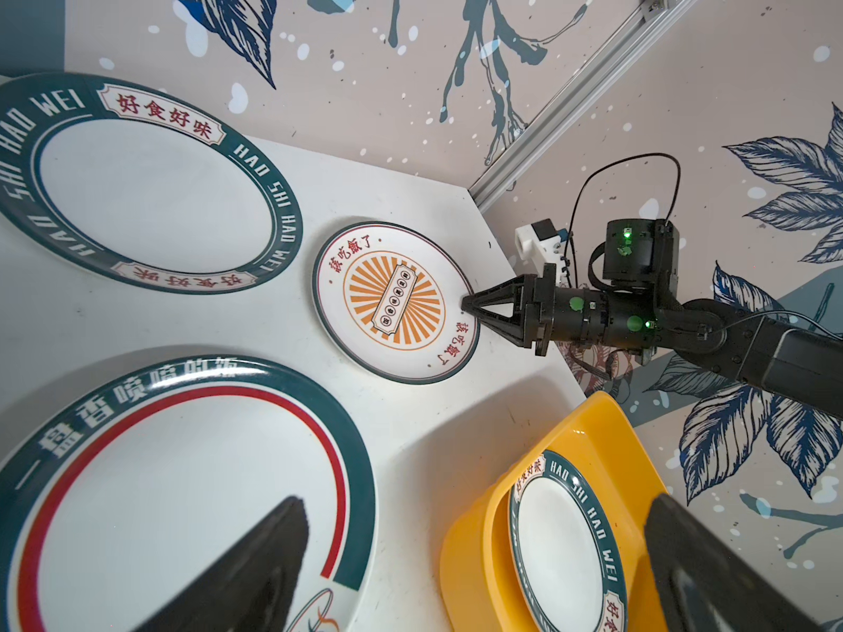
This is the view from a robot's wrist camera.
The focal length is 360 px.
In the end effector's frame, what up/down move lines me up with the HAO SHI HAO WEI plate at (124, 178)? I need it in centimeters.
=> up 5.2 centimeters
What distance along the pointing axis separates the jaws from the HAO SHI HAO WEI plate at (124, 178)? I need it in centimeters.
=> ~20.4 centimeters
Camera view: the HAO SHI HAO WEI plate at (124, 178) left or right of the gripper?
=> left
